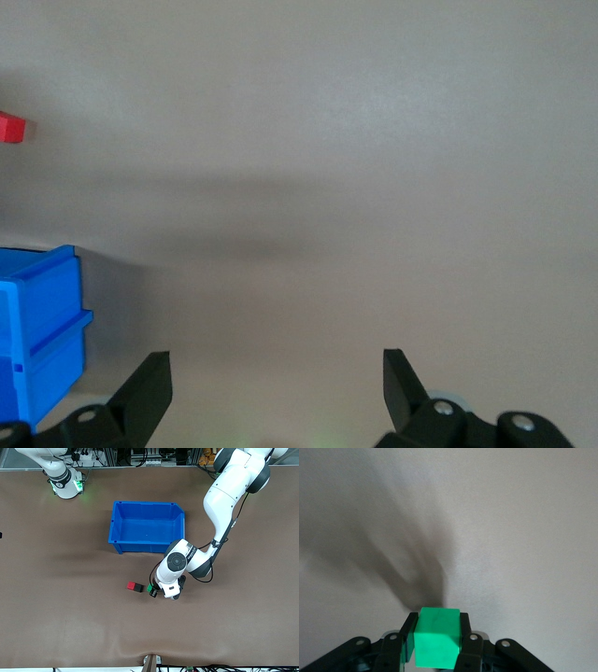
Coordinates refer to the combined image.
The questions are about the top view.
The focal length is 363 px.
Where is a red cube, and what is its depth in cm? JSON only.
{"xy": [10, 127], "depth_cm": 52.4}
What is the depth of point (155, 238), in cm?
58.1
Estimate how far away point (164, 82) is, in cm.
52.1
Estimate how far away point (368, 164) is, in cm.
53.0
